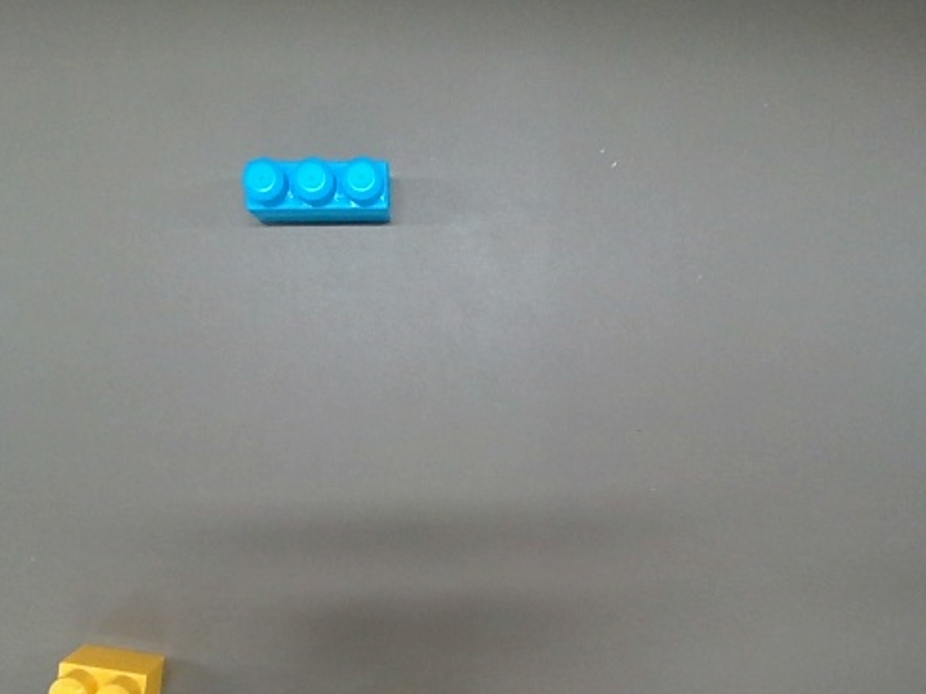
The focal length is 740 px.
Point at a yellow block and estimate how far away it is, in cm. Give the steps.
Location: (113, 677)
Edge pixels: (57, 676), (161, 690)
Size in the image = sqrt((161 - 57)^2 + (690 - 676)^2) = 105 px
Real size: about 7.1 cm
Depth = focal length * real size / size in the image = 740 * 7.1 / 105 = 50.0 cm
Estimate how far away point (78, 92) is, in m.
0.514
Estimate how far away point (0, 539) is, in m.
0.549
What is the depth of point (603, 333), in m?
0.536
